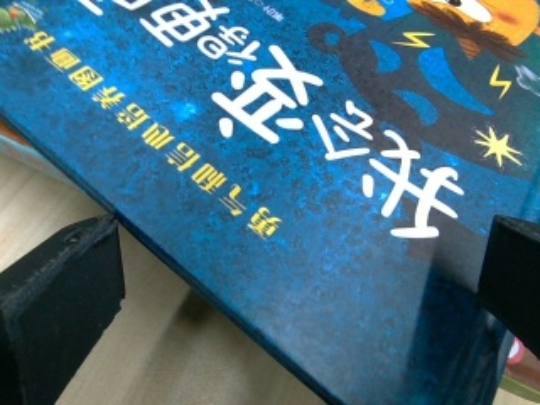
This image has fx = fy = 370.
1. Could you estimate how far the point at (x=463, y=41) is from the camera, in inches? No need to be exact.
6 in
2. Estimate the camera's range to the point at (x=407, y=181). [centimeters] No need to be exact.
10 cm
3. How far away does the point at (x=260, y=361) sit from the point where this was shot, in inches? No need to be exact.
5 in
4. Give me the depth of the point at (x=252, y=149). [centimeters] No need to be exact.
10 cm
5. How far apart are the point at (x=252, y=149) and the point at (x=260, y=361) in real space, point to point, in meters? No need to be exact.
0.07 m
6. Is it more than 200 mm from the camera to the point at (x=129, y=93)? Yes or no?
No
